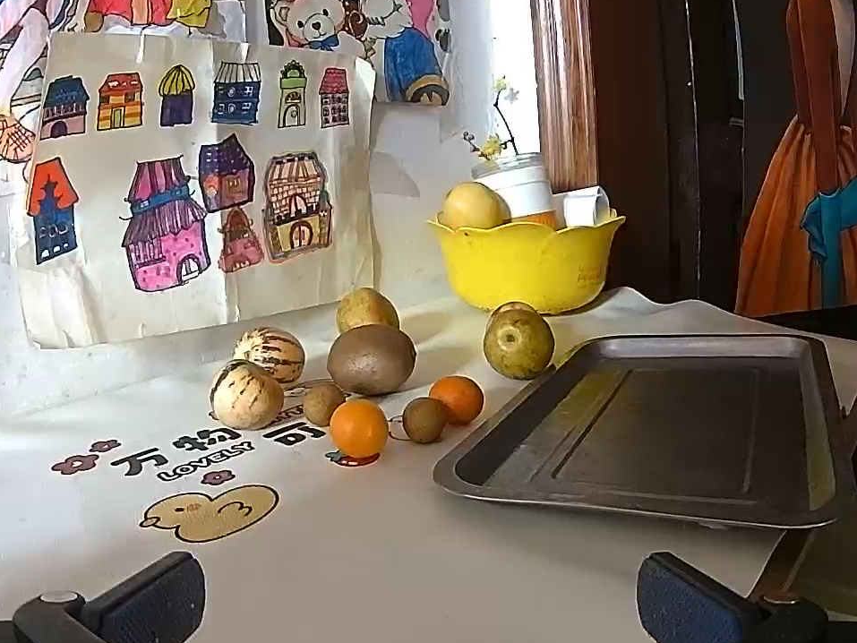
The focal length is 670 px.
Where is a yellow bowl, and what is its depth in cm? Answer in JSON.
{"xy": [526, 261], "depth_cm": 62.2}
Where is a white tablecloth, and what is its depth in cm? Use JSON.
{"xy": [378, 587], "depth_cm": 25.8}
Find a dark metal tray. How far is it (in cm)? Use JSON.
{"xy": [655, 427], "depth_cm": 38.0}
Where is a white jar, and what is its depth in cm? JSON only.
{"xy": [517, 188], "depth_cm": 63.8}
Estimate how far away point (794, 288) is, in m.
1.010
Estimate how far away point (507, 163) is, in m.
0.646
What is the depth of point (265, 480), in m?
0.356
